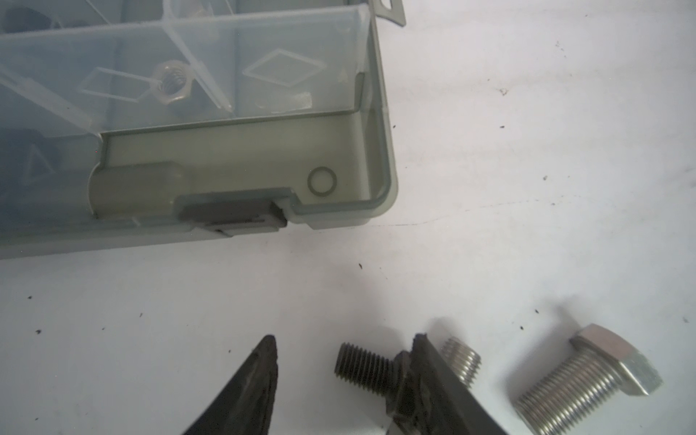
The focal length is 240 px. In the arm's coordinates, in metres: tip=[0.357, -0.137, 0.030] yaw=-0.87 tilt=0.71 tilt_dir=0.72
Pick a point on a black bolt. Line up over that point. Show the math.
Black bolt: pixel (365, 369)
Spot straight below the gripper: (342, 338)
Gap right in the image ≈ 0.010 m
Gap up in the image ≈ -0.010 m
Image right, in the arm's axes = (cos(yaw), sin(yaw)) = (cos(-0.87), sin(-0.87)) = (0.645, -0.764)
Image up, in the arm's axes = (-sin(yaw), cos(yaw)) = (0.764, 0.645)
Move = gap right × image right + gap up × image up = 0.010 × (0.645, -0.764) + (-0.010) × (0.764, 0.645) = (-0.001, -0.014) m
Target = tip + move = (0.357, -0.137) + (-0.001, -0.014) = (0.356, -0.151) m
Length of the move = √((-0.001)² + (-0.014)²) = 0.014 m
Lined up already (within 0.02 m)? 0.014 < 0.02, so yes
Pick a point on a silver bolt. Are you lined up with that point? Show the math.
Silver bolt: pixel (460, 357)
Spot straight below the gripper: (342, 338)
Gap right in the image ≈ 0.051 m
Gap up in the image ≈ -0.005 m
Image right, in the arm's axes = (cos(yaw), sin(yaw)) = (cos(-0.87), sin(-0.87)) = (0.645, -0.764)
Image up, in the arm's axes = (-sin(yaw), cos(yaw)) = (0.764, 0.645)
Move = gap right × image right + gap up × image up = 0.051 × (0.645, -0.764) + (-0.005) × (0.764, 0.645) = (0.029, -0.042) m
Target = tip + move = (0.357, -0.137) + (0.029, -0.042) = (0.386, -0.179) m
Length of the move = √(0.029² + (-0.042)²) = 0.051 m
Lined up (within 0.02 m)? 0.051 ≥ 0.02, so no
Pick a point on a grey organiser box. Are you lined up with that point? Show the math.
Grey organiser box: pixel (194, 120)
Spot straight below the gripper: (342, 338)
Gap right in the image ≈ -0.081 m
Gap up in the image ≈ 0.105 m
Image right, in the arm's axes = (cos(yaw), sin(yaw)) = (cos(-0.87), sin(-0.87)) = (0.645, -0.764)
Image up, in the arm's axes = (-sin(yaw), cos(yaw)) = (0.764, 0.645)
Move = gap right × image right + gap up × image up = -0.081 × (0.645, -0.764) + 0.105 × (0.764, 0.645) = (0.028, 0.130) m
Target = tip + move = (0.357, -0.137) + (0.028, 0.130) = (0.385, -0.007) m
Length of the move = √(0.028² + 0.130²) = 0.133 m
Lined up (within 0.02 m)? 0.133 ≥ 0.02, so no
